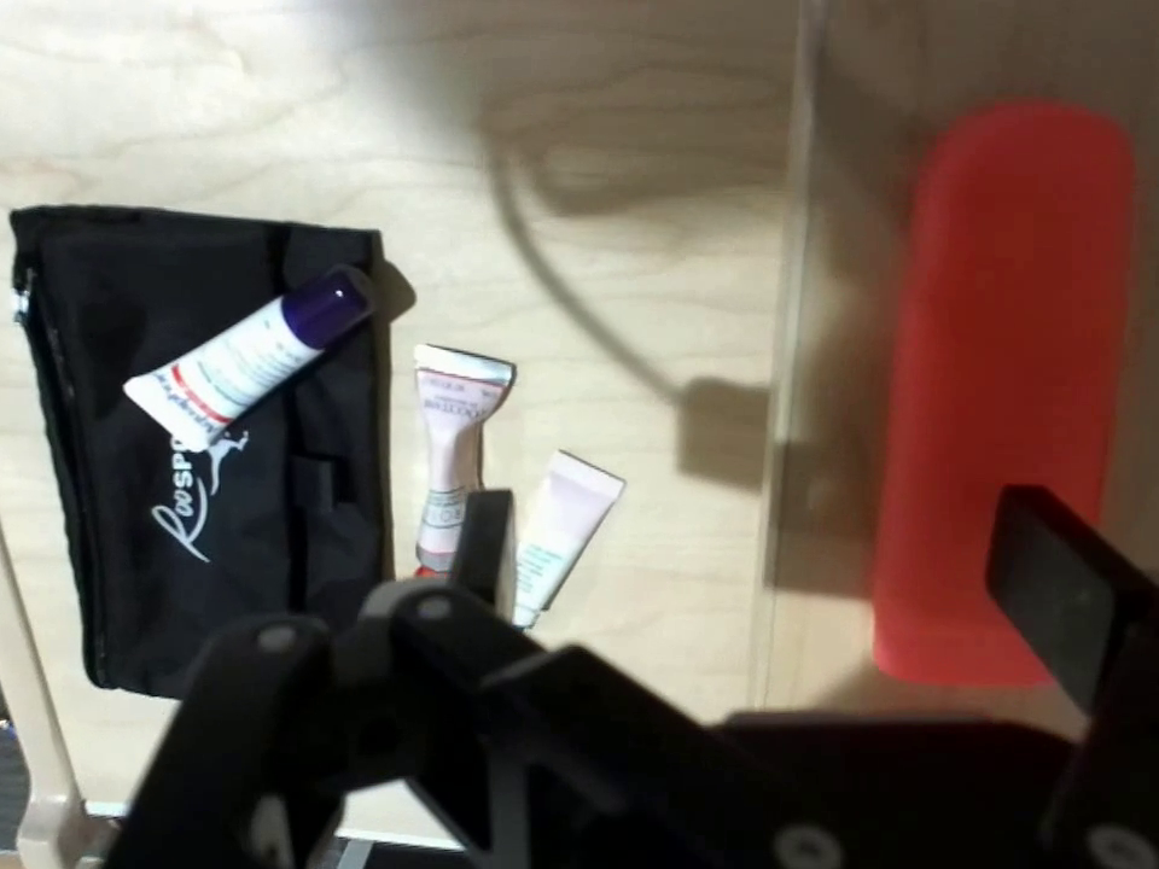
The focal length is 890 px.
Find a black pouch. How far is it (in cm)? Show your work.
Position in the image: (227, 532)
Edge pixels: (52, 452), (378, 445)
Size in pixels = √((378 - 52)² + (452 - 445)²) = 326 px
Actual size ≈ 9.6 cm
Depth = focal length × actual size / size in pixels = 890 × 9.6 / 326 = 26.2 cm
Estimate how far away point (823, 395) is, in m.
0.183
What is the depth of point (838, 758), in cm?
9.0
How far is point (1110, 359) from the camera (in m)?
0.163
